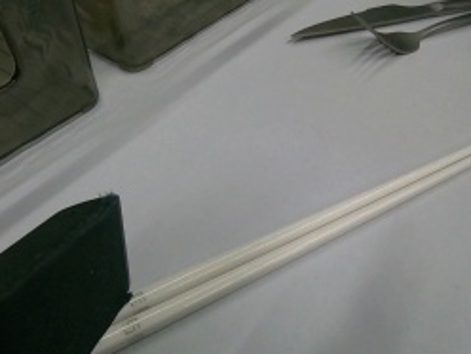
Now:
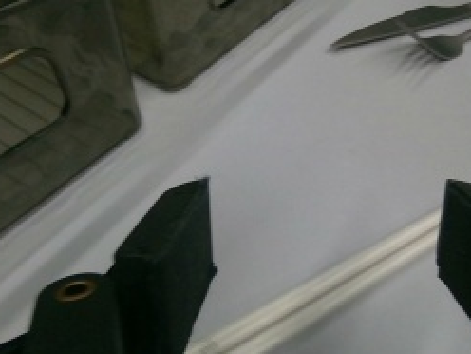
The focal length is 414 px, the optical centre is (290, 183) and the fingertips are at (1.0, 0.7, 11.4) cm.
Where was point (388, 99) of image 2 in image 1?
[342, 87]
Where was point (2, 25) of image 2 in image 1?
out of view
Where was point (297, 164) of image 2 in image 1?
[248, 142]
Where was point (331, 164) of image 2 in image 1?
[281, 143]
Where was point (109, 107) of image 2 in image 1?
[65, 80]
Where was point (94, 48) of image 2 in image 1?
[48, 19]
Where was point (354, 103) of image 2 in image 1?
[309, 90]
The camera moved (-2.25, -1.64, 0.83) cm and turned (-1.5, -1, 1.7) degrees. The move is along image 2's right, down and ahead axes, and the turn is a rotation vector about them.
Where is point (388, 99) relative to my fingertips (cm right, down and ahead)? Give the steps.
In image 1: (342, 87)
Lens distortion: small
Without the rotation = (342, 87) rotated by (1.5, 1, -1.7) degrees = (347, 74)
Disparity in x = 347 - 388 = -41 px
Pixels from centre = 347 - 290 = 57 px
Depth = (focal length * move right - pixels from centre * move ahead) / disparity = (414 * (-2.25) - 57 * 0.83) / (-41) = (-931.5 - 47.31) / (-41) = -978.81 / (-41) = 23.9 cm
Right of the camera = (x - centre x) * depth / focal length = (388 - 290) * 23.9 / 414 = 5.7 cm
Down from the camera = (y - centre y) * depth / focal length = (99 - 183) * 23.9 / 414 = -4.8 cm
Offset = (right, down, depth) - fingertips = (5.7, -4.8, 23.9) - (1.0, 0.7, 11.4) = (4.7, -5.5, 12.5) cm
Would closing now pinch that exact spot? no
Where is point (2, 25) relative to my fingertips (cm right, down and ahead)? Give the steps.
In image 1: out of view, so can't triangulate
Estimated depth: about 12.6 cm
Right of the camera = (x - centre x) * depth / focal length = (2 - 290) * 12.6 / 414 = -8.8 cm
Down from the camera = (y - centre y) * depth / focal length = (25 - 183) * 12.6 / 414 = -4.8 cm
Offset = (right, down, depth) - fingertips = (-8.8, -4.8, 12.6) - (1.0, 0.7, 11.4) = (-9.8, -5.5, 1.2) cm
Would closing now pinch that exact spot? no
